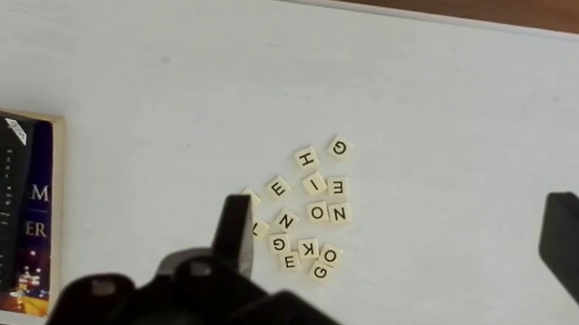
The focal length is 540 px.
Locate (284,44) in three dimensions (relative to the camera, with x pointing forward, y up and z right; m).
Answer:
(0.475, 0.104, -0.005)

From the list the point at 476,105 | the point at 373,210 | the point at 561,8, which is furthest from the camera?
the point at 561,8

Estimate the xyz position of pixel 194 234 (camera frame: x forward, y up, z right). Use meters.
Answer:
(0.523, -0.069, -0.091)

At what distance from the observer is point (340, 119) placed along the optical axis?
1.588 ft

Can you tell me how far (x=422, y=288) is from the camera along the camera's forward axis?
51.3 cm

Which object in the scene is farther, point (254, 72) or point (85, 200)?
point (85, 200)

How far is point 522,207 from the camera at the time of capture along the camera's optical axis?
486mm

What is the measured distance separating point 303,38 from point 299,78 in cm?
3.5

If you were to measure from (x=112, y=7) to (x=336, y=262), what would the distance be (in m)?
0.311

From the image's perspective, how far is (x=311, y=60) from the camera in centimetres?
47.5

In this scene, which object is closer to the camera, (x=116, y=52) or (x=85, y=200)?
(x=116, y=52)

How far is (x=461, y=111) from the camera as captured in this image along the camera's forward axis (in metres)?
0.472

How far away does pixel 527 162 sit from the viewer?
476 millimetres

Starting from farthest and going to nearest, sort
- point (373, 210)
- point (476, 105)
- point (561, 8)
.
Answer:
point (561, 8), point (373, 210), point (476, 105)

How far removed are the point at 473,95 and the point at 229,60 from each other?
21.7 centimetres

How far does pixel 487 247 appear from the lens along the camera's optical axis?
0.497 metres

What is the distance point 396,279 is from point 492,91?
0.194m

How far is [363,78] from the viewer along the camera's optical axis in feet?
1.556

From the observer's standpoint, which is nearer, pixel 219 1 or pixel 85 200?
pixel 219 1

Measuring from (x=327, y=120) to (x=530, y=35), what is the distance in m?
0.187

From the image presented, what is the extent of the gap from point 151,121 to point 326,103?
0.163m

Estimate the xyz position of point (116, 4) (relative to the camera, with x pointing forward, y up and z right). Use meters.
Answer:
(0.480, 0.141, -0.154)

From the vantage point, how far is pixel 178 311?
4.41 inches
